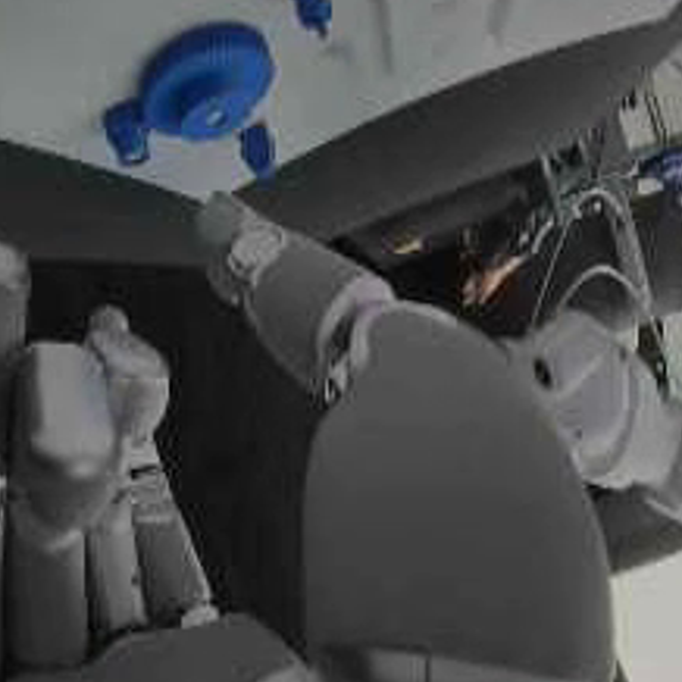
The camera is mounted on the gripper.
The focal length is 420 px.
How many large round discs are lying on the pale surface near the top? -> There is one large round disc.
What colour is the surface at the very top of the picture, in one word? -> White
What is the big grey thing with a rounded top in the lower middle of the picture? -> It looks like a smooth grey part of a robot's hand or gripper.
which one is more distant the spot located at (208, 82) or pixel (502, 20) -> pixel (502, 20)
